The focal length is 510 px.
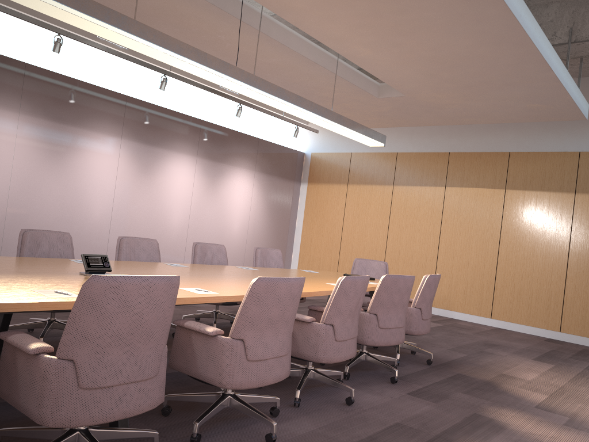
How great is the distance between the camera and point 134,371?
7.29ft

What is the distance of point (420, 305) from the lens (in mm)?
5175

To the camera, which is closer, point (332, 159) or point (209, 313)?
point (209, 313)

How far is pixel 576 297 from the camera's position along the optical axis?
26.4 ft

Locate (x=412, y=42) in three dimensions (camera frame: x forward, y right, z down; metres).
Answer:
(4.75, 1.10, -1.66)

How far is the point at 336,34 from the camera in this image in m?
4.79

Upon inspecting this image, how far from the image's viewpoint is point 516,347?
22.9 ft

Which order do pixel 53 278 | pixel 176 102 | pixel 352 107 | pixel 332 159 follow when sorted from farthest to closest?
pixel 332 159 > pixel 176 102 > pixel 352 107 > pixel 53 278

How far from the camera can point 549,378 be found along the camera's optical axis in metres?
5.36

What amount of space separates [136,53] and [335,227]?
5270mm

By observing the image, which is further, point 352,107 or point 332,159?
point 332,159

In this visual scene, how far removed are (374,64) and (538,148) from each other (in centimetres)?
456

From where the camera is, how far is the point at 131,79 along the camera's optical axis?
8496mm

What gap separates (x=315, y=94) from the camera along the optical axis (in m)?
6.91

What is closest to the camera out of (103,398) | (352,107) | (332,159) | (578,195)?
(103,398)

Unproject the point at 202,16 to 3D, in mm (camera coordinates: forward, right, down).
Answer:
(4753, -860, -1900)

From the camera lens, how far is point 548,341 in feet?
25.9

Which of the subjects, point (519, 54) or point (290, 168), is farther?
point (290, 168)

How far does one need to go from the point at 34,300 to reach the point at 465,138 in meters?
8.49

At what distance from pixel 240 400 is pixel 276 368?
317 millimetres

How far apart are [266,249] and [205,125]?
3586 millimetres

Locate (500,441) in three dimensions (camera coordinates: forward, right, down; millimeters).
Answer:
(3381, 1363, 1458)

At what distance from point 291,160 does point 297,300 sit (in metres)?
8.52
